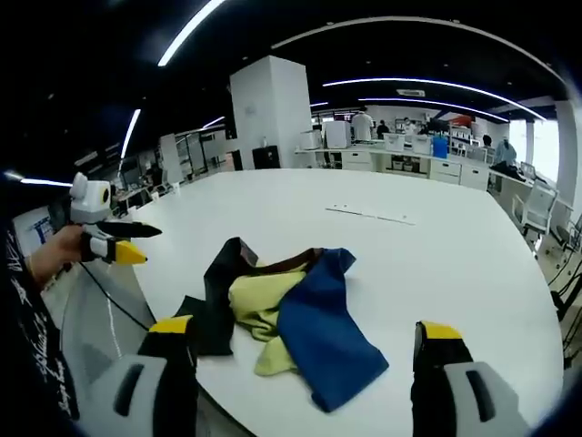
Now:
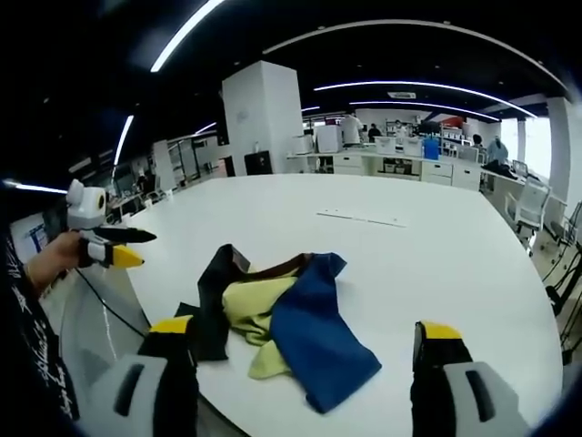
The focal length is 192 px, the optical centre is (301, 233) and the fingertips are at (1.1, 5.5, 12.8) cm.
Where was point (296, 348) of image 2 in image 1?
[302, 344]
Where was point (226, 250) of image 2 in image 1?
[234, 243]
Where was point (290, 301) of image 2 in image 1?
[298, 297]
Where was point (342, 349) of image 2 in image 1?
[349, 346]
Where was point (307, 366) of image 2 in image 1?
[314, 363]
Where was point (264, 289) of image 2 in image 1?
[271, 283]
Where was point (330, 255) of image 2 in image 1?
[340, 250]
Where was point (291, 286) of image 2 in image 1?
[299, 281]
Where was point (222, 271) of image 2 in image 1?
[229, 265]
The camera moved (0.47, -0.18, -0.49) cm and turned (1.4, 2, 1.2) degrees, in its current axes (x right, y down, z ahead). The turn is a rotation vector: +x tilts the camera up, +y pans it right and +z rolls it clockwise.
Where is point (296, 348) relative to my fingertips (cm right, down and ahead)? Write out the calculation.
Match in image 1: (302, 344)
Lens distortion: too large to triangulate
Estimated depth ≈ 21.2 cm
Right of the camera ≈ -0.7 cm
Down from the camera ≈ 14.6 cm
Offset = (right, down, depth) − fingertips = (-0.7, 14.6, 21.2) − (1.1, 5.5, 12.8) = (-1.8, 9.1, 8.4) cm
Between the fingers? no
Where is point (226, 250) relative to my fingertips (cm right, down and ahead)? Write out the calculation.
Match in image 1: (234, 243)
Lens distortion: small
Corrected for the turn = (234, 243) rotated by (-1.4, -2, -1.2) degrees = (227, 249)
Disparity in x = 227 − 226 = 1 px, too small to triangulate
Estimated depth ≈ 32.0 cm
Right of the camera ≈ -13.2 cm
Down from the camera ≈ 3.1 cm
Offset = (right, down, depth) − fingertips = (-13.2, 3.1, 32.0) − (1.1, 5.5, 12.8) = (-14.3, -2.4, 19.2) cm
Between the fingers? no
